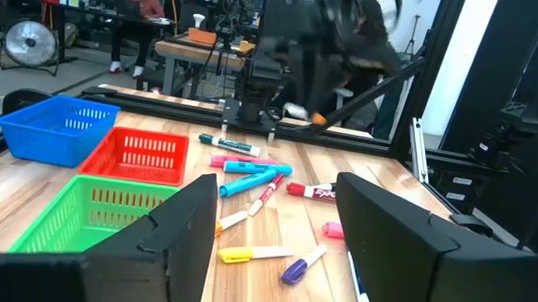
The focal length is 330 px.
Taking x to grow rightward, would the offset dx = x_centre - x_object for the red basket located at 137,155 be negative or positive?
Positive
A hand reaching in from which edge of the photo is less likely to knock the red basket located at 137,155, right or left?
Right
